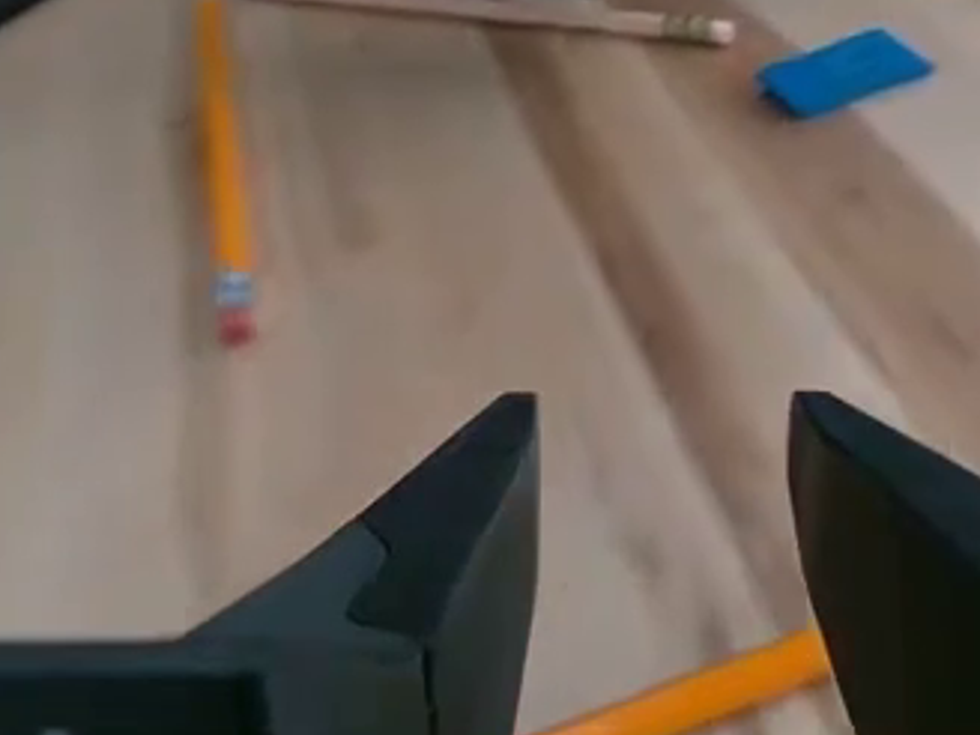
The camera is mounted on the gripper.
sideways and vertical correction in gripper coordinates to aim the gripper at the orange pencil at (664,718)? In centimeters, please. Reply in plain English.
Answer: The alignment correction needed for the orange pencil at (664,718) in gripper coordinates is 0.1 cm to the right and 6.5 cm down.
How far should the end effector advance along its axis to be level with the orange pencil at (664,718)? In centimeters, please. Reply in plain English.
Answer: The orange pencil at (664,718) lies ahead of the gripper tips, along the gripper axis, by 2.2 cm.
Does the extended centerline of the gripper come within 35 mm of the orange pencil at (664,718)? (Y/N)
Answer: N
